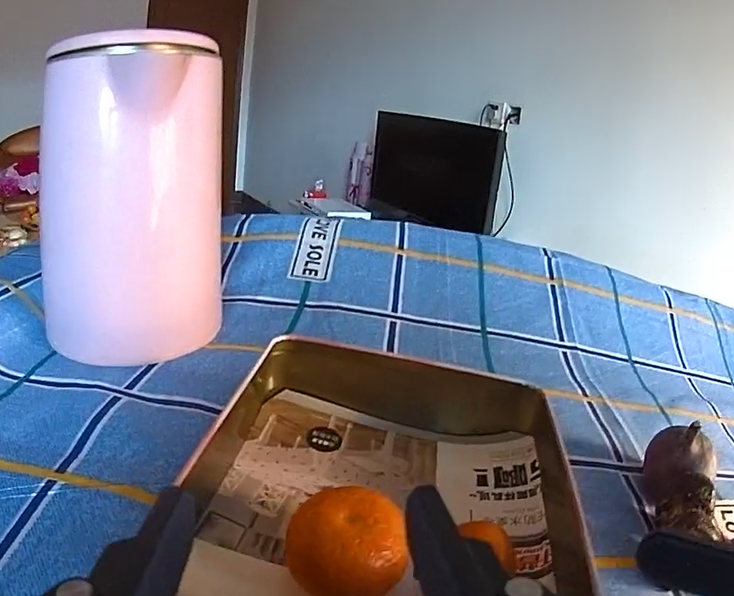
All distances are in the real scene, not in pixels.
Prompt: distance the point at (697, 233) and the point at (642, 488)
Roughly is fine.
Response: 4 feet

Prompt: What distance separates the point at (489, 212) from the camera? Roughly is fine.
Response: 6 feet

Prompt: the depth at the point at (5, 5)? Roughly is fine.
Response: 9 feet

Prompt: Kindly provide the distance between the point at (337, 492) and the point at (489, 212). Roughly is fine.
Response: 5 feet

Prompt: Measure the straight-line distance from the point at (254, 86) to the point at (5, 5). Roughly is fine.
Response: 8 feet

Prompt: I'd like the distance from the camera to the point at (254, 86). Roughly is fine.
Response: 13 feet

